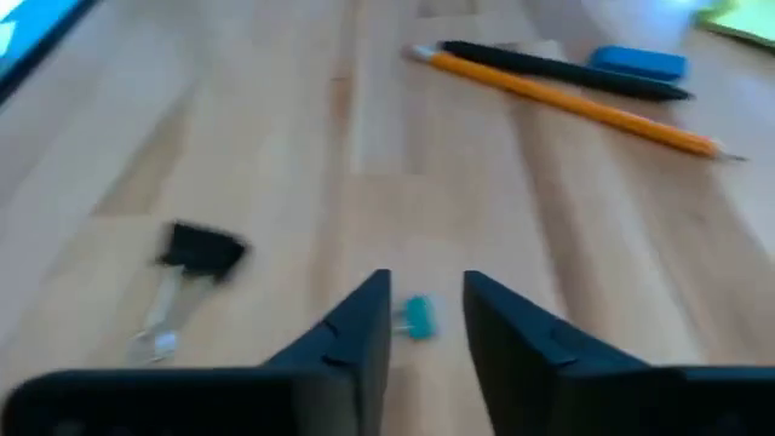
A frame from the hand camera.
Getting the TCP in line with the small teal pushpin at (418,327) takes 0.1 inches to the left and 1.4 inches down.
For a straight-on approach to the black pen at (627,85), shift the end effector 4.7 inches to the right and 1.9 inches up.
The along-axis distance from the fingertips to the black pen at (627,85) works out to 5.3 inches.
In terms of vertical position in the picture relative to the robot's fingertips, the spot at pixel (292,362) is further down.
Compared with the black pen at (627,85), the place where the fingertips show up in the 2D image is lower.
